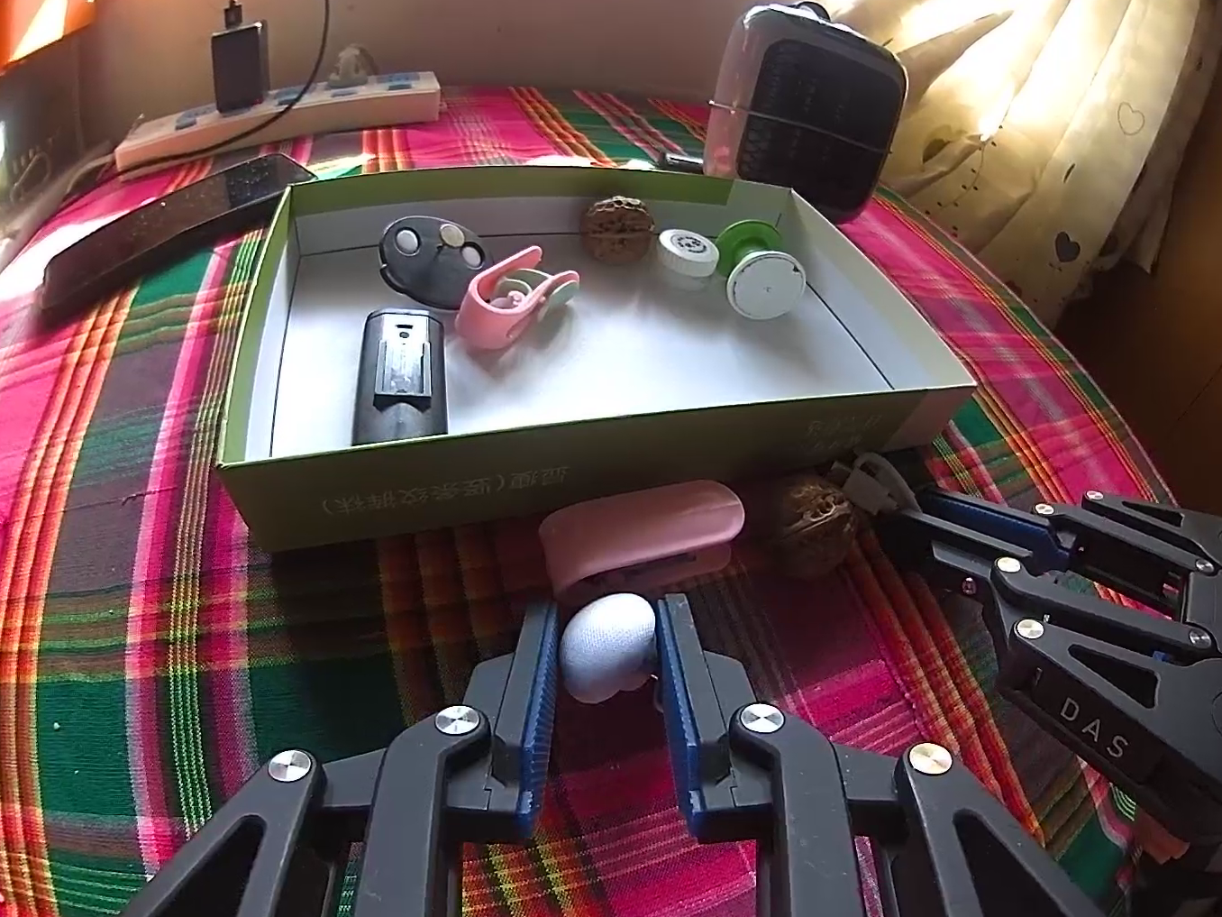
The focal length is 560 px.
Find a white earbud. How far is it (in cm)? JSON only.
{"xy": [606, 646], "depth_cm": 10.8}
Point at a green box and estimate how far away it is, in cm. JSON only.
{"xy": [588, 472], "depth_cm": 13.7}
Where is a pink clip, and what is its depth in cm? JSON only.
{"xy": [642, 530], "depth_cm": 12.6}
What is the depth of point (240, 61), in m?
0.245
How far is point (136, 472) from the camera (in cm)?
12.9
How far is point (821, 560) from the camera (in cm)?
13.8
